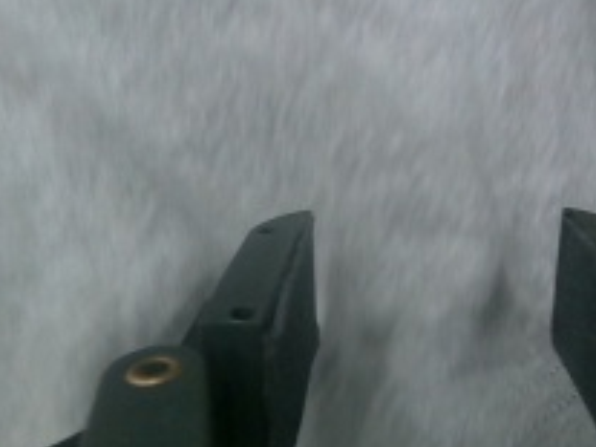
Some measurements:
**between point (200,235) and point (76,12) which is further from camera**
Point (76,12)

**Measure how far point (200,235) and point (76,12) are from each other. Use m. A rough figure will do.**
0.09 m

**Please estimate how far point (122,18) lies from point (191,235). Use m. A rough figure will do.**
0.08 m

**How far would I have to move to get from point (251,263) to point (79,50) in a straight line, in m? A rough figure will do.**
0.11 m

**Which is the more distant of point (82,59) and point (251,263)?**
Point (82,59)

